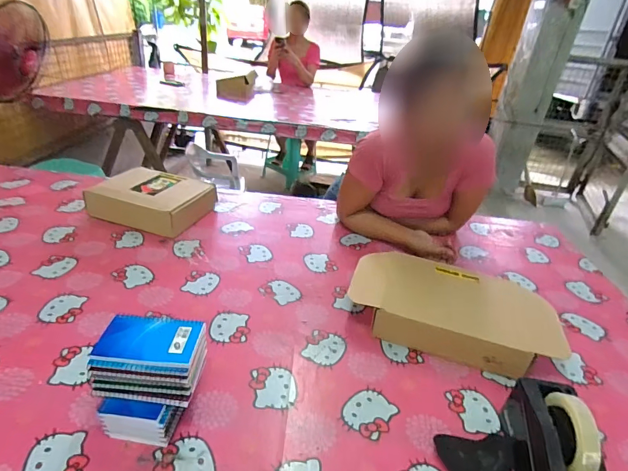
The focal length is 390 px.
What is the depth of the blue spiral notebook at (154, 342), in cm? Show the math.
Opposite edges: (94, 345), (197, 354)
Physical span: about 14.3 cm
Span in the image = sqrt((197 - 94)^2 + (354 - 345)^2) = 103 px
Depth = focal length * physical span / span in the image = 390 * 14.3 / 103 = 54.1 cm
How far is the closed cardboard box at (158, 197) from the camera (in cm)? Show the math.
Opposite edges: (91, 186), (206, 215)
Physical span: about 33.1 cm
Span in the image = sqrt((206 - 91)^2 + (215 - 186)^2) = 119 px
Depth = focal length * physical span / span in the image = 390 * 33.1 / 119 = 108.5 cm
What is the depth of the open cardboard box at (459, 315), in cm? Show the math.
Opposite edges: (349, 283), (571, 351)
Physical span: about 45.7 cm
Span in the image = sqrt((571 - 349)^2 + (351 - 283)^2) = 232 px
Depth = focal length * physical span / span in the image = 390 * 45.7 / 232 = 76.8 cm
